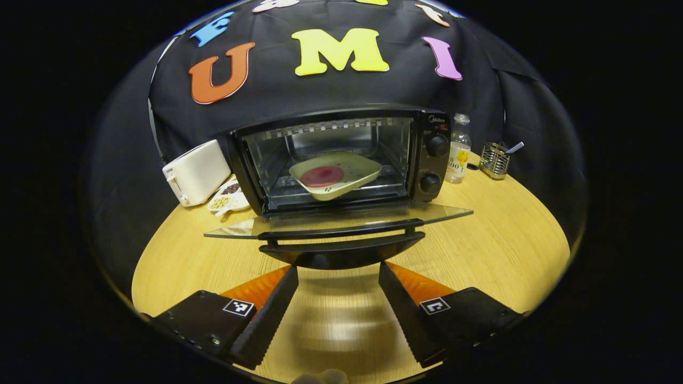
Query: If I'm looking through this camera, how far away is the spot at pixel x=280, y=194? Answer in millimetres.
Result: 295 millimetres.
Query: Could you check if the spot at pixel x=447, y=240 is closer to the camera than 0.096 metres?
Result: No.
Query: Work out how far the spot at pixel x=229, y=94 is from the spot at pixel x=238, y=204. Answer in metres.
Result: 0.491 metres.
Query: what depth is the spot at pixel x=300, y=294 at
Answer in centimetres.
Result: 17.3 centimetres.
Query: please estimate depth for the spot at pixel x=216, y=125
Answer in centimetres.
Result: 47.0 centimetres.
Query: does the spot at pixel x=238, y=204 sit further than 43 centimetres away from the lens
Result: No.
